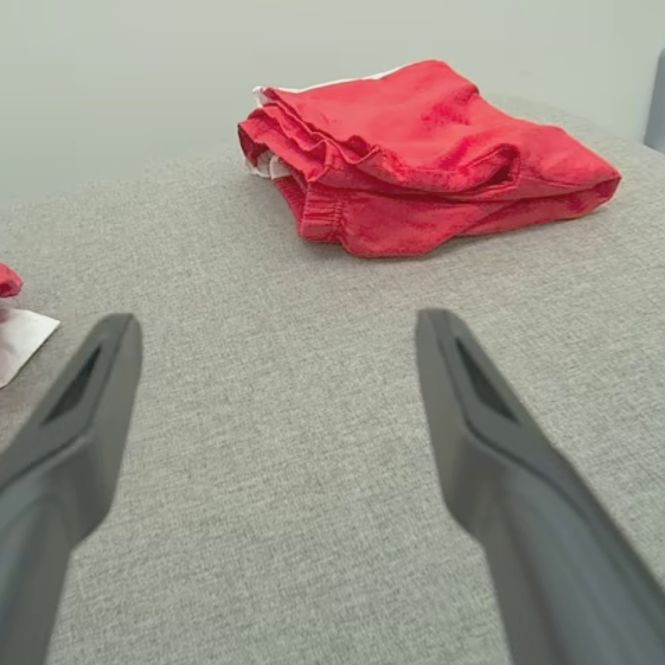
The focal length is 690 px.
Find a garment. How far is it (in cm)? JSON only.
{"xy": [404, 166], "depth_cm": 29.8}
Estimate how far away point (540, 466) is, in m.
0.08
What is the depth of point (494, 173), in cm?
31.3
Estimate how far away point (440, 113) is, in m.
0.38
